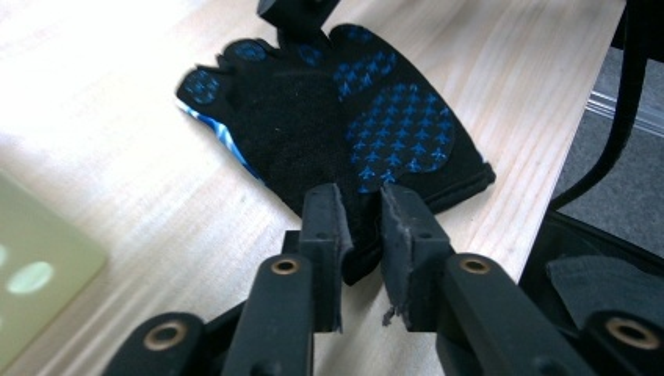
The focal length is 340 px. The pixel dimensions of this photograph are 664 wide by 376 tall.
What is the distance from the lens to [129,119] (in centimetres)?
14.2

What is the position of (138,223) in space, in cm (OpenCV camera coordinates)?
(-6.8, 1.2, 11.8)

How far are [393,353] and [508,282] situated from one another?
0.050 meters

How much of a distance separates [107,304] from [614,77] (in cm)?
133.3

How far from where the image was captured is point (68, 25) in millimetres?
173

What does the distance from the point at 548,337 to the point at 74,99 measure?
185 mm

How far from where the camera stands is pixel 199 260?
0.112 metres

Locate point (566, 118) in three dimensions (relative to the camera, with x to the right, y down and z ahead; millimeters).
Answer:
(99, -30, 142)

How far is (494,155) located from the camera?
0.133 metres

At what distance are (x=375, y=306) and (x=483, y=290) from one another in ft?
0.164

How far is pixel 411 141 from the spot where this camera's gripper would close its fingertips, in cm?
2.9

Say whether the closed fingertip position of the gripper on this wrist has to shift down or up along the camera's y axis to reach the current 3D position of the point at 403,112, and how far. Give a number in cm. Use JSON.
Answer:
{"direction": "up", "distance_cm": 3.5}

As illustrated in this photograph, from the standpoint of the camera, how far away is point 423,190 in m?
0.104

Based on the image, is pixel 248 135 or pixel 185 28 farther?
pixel 185 28

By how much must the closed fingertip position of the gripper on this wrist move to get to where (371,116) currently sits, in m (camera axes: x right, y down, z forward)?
(0.005, -0.033, 0.007)

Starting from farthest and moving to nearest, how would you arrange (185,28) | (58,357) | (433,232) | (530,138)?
(185,28) > (530,138) > (58,357) > (433,232)

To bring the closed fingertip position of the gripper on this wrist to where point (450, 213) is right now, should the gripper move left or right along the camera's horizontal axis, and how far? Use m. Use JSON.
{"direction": "right", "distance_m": 0.032}

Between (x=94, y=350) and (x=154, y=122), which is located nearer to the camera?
(x=94, y=350)

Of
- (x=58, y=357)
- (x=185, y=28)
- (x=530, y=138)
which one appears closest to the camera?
(x=58, y=357)

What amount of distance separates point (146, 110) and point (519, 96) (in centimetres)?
16.2

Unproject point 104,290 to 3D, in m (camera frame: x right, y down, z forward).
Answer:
(-0.072, 0.032, 0.106)

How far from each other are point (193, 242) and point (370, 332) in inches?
2.56

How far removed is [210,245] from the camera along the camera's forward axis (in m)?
0.115

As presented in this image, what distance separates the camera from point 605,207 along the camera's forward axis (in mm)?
797

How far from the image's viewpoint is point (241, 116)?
128 millimetres

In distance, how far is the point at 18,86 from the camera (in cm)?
15.0

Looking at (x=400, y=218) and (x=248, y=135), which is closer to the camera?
(x=400, y=218)
